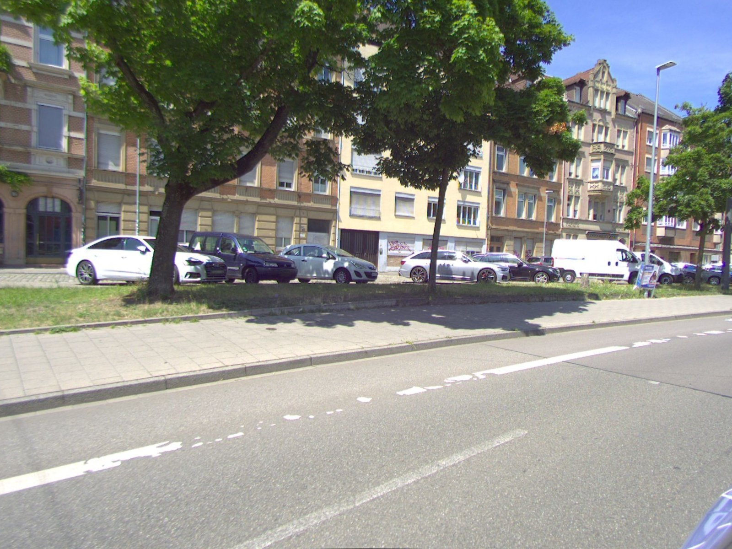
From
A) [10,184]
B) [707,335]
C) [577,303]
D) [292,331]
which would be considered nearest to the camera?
[292,331]

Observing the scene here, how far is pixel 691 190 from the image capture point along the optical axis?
65.0ft

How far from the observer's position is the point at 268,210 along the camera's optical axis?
2713cm

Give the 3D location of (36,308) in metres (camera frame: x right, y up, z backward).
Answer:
(-5.79, -0.58, -8.06)

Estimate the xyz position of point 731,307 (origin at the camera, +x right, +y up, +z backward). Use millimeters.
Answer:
(12189, -1067, -15000)

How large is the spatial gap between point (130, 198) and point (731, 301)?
26.9 meters

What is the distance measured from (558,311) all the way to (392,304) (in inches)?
183

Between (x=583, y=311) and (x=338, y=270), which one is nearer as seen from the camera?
(x=583, y=311)

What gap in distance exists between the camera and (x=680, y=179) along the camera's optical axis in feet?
68.7

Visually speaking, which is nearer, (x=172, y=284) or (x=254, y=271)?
(x=172, y=284)

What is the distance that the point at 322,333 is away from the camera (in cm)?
791

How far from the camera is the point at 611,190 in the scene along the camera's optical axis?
42.8 m

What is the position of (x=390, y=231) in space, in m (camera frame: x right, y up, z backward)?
(1.76, 2.93, -31.88)

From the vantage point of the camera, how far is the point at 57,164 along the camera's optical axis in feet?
71.4

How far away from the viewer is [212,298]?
9.86 meters

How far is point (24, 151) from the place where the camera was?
69.1ft

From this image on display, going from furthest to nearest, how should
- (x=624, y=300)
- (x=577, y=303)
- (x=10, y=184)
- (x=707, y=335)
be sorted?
(x=10, y=184), (x=624, y=300), (x=577, y=303), (x=707, y=335)

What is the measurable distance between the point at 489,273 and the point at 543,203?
24.7 meters

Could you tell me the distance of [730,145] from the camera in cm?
2076

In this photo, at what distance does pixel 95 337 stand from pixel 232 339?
1941 mm

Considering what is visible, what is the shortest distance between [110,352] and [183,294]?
12.4 feet

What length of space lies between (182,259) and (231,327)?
5064mm

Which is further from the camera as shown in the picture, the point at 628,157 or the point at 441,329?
the point at 628,157
